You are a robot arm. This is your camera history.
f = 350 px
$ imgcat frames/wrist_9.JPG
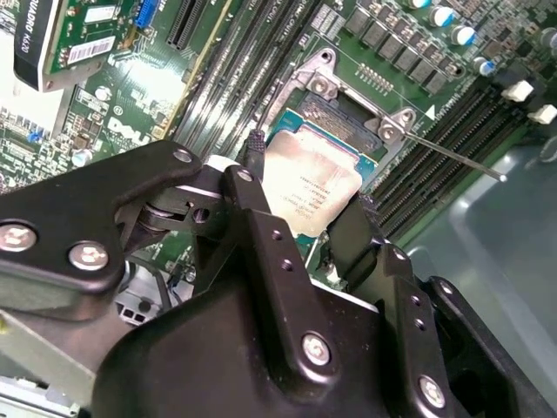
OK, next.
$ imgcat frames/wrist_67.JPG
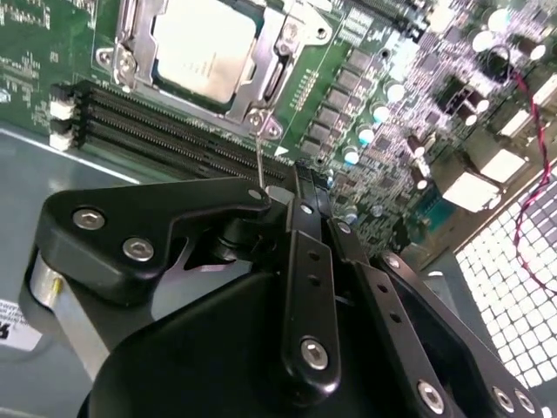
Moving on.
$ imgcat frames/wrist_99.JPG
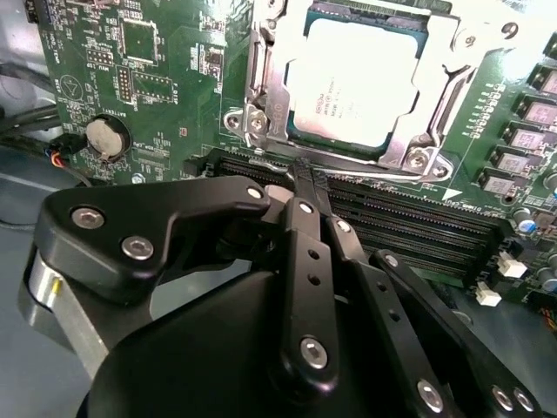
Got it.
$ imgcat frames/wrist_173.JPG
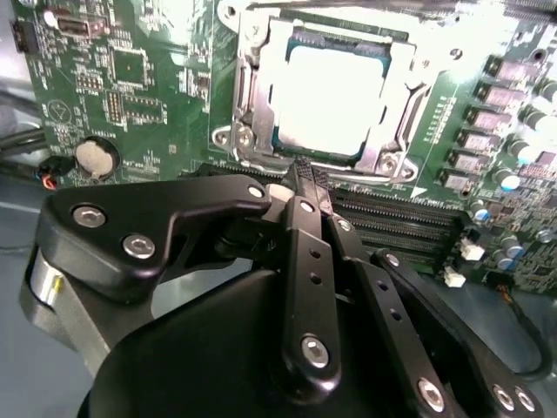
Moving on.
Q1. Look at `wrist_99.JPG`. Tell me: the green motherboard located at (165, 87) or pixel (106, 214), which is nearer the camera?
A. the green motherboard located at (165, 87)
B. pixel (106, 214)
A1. B

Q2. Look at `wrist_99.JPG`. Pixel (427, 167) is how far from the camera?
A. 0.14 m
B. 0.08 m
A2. A

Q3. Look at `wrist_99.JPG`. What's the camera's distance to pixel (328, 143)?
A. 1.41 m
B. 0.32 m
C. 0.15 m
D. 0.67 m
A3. C

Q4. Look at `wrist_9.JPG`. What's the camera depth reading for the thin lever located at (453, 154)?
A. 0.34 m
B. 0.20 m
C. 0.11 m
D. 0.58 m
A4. B

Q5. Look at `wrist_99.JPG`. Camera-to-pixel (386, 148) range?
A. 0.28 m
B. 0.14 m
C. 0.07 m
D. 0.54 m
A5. B

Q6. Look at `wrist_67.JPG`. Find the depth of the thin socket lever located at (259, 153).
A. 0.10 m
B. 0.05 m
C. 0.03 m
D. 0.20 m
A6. D

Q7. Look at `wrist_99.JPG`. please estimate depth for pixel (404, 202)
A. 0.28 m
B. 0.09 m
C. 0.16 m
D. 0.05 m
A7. C

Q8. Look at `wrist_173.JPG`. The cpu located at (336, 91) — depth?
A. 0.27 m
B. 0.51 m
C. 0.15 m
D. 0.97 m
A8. C

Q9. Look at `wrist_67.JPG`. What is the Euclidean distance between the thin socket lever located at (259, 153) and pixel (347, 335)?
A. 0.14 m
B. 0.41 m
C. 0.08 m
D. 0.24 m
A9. A

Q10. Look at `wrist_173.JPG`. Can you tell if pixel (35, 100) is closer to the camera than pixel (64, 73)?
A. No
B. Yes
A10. A

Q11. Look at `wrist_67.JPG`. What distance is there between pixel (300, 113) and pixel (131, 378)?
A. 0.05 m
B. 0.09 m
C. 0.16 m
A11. C

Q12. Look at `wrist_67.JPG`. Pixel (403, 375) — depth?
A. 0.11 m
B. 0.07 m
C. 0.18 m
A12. B

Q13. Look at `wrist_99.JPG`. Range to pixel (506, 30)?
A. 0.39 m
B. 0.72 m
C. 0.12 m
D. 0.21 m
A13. C

